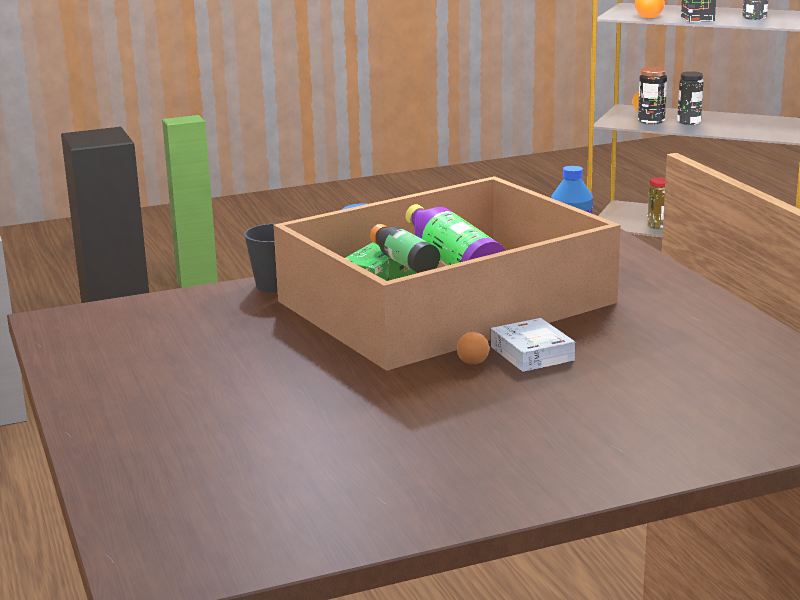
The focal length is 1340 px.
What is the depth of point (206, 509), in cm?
143.9
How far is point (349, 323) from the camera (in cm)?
181.4
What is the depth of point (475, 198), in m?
2.122
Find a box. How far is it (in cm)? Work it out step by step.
Position in the image: (532, 344)
Edges: (497, 351), (568, 337)
Size in pixels = sqrt((568 - 497)^2 + (351 - 337)^2) = 72 px
Physical size: about 9.6 cm
Depth = focal length * physical size / size in pixels = 1340 * 9.6 / 72 = 178.7 cm
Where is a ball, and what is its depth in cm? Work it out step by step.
Position in the image: (473, 348)
Edges: (473, 332), (473, 364)
Size in pixels = 364 - 332 = 32 px
Physical size: about 4.2 cm
Depth = focal length * physical size / size in pixels = 1340 * 4.2 / 32 = 175.9 cm
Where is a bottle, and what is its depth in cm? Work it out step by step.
Position in the image: (450, 234)
Edges: (440, 253), (463, 219)
Size in pixels = sqrt((463 - 440)^2 + (253 - 219)^2) = 41 px
Physical size: about 5.9 cm
Depth = focal length * physical size / size in pixels = 1340 * 5.9 / 41 = 192.8 cm
